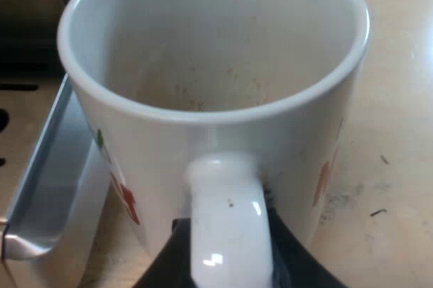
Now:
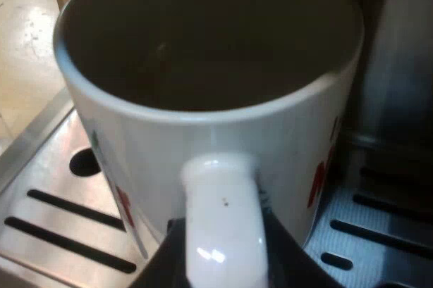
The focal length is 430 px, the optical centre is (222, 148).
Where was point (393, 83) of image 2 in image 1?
out of view
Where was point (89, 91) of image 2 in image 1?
moved
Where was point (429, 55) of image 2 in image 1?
out of view
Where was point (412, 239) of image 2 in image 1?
out of view
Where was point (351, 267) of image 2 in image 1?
out of view
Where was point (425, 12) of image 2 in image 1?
out of view
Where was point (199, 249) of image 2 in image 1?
moved
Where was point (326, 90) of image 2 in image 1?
moved
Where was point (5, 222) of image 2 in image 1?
out of view
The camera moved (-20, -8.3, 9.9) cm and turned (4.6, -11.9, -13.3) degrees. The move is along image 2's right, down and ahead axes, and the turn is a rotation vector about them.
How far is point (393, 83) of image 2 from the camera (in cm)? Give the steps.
In image 1: out of view, so can't triangulate
Depth ≈ 17.6 cm
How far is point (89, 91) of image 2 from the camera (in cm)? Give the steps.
In image 1: it moved, so can't triangulate
Depth ≈ 10.5 cm
